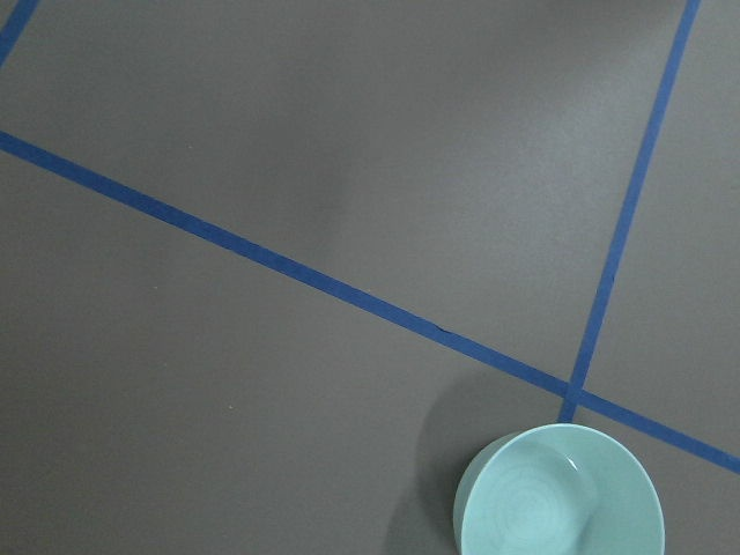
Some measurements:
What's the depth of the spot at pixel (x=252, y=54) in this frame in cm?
33.7 cm.

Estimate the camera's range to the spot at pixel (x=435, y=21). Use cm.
36.1 cm.

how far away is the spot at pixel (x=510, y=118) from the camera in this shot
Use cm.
36.2 cm.

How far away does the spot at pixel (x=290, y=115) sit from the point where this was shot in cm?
33.7 cm.

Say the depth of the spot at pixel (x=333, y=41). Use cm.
34.7 cm.

